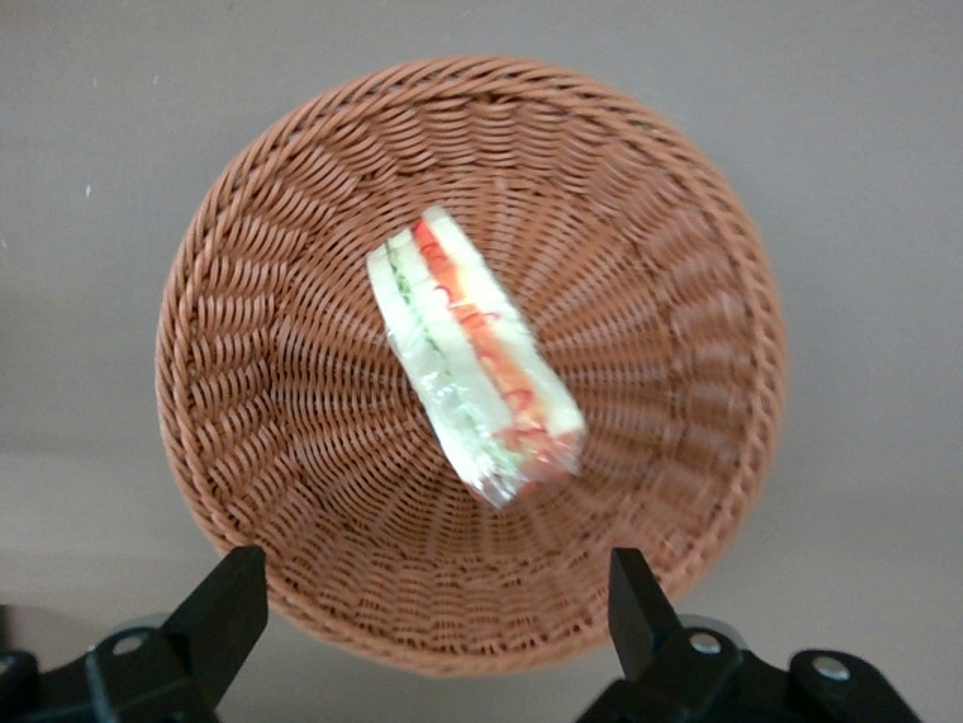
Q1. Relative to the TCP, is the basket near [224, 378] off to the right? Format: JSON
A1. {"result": false}

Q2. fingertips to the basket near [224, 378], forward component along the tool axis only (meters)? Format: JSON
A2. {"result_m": 0.138}

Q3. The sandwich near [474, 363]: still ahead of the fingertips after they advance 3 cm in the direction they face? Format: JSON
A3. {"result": true}

